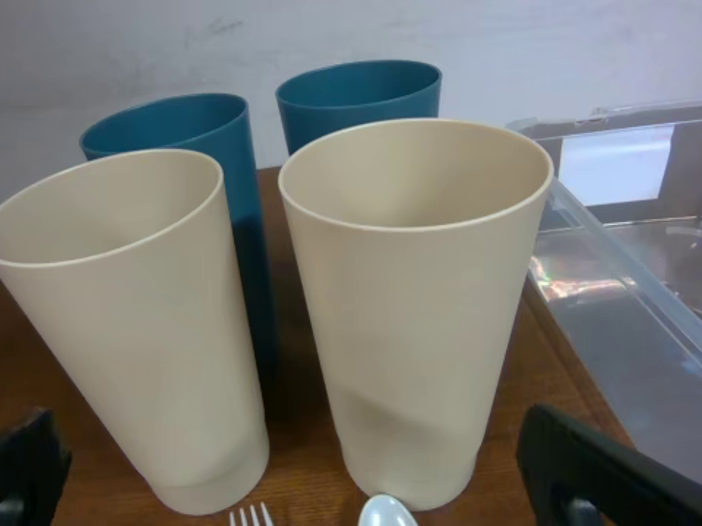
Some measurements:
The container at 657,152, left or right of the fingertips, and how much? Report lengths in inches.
Right: 10.9 in.
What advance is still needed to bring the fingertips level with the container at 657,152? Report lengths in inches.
Approximately 11.5 in.
